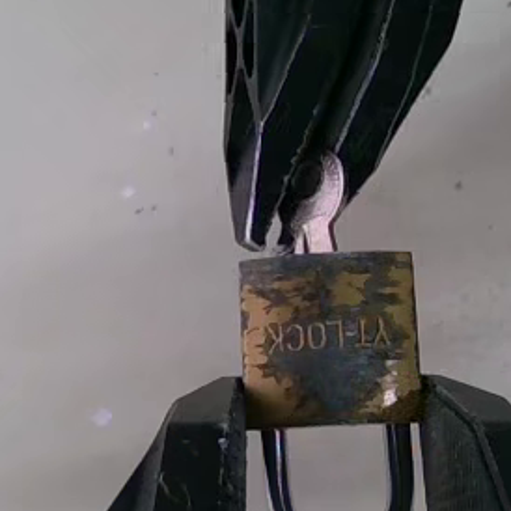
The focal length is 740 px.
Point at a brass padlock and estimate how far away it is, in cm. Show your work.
Pixel: (329, 323)
Edges: (243, 342), (417, 336)
Apparent size = sqrt((417 - 243)^2 + (342 - 336)^2) = 174 px
Physical size ≈ 2.3 cm
Depth = focal length * physical size / apparent size = 740 * 2.3 / 174 = 9.8 cm
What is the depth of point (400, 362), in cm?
9.5
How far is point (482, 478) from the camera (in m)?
0.07
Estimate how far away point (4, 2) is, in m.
0.36
